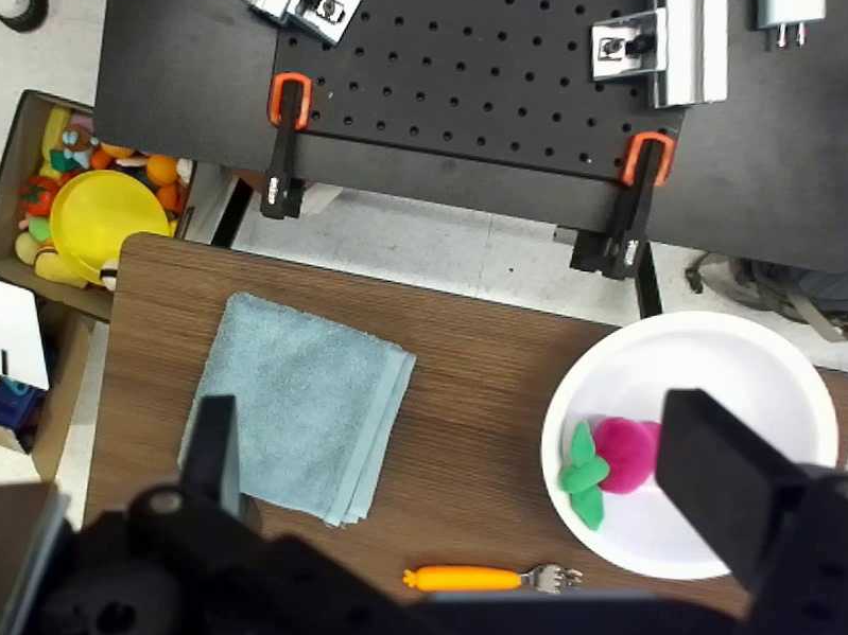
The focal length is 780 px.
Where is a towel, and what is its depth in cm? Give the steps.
Pixel: (314, 376)
Opposite edges: (201, 381), (387, 441)
Size in the image = √((387 − 201)² + (441 − 381)²) = 195 px
True size ≈ 16.5 cm
Distance from the camera = focal length × true size ÷ size in the image = 780 × 16.5 ÷ 195 = 66.0 cm
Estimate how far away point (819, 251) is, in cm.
58.7
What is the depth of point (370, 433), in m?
0.62
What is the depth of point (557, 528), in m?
0.65
